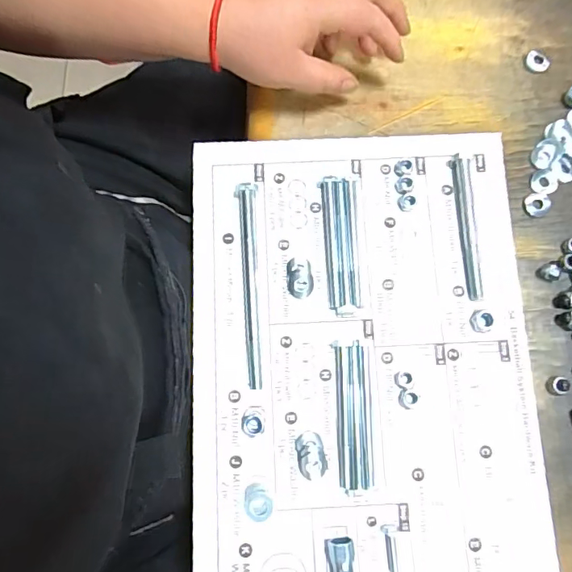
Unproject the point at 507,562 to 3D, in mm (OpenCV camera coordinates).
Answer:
(147, 183, 319)

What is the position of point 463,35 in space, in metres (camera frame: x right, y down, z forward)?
(0.151, -0.213, 0.405)

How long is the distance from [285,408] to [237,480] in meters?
0.058

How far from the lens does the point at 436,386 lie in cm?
34.4

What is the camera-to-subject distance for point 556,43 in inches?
15.95

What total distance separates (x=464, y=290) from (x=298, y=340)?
12.9 centimetres

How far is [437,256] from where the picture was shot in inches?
14.34

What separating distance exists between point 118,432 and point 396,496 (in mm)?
196

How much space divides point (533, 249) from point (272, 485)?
26.1 cm

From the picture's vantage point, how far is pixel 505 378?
344 millimetres

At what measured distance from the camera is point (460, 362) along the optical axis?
34.7 centimetres

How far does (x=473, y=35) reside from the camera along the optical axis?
0.405m

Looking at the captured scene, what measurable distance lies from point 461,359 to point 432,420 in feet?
0.161

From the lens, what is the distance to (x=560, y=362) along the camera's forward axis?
349 millimetres

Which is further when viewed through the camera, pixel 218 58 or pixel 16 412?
pixel 218 58

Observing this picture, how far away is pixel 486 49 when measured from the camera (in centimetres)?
40.3

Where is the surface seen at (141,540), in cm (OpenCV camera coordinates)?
(-10.9, 19.3, 37.2)

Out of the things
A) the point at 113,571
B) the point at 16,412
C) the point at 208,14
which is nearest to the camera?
the point at 16,412

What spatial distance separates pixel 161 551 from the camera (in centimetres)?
37.8

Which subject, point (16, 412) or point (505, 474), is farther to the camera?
point (505, 474)

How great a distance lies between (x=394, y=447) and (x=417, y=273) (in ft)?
0.416

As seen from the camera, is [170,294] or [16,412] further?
[170,294]

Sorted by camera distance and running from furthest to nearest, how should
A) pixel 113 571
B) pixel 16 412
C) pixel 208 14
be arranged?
pixel 113 571
pixel 208 14
pixel 16 412
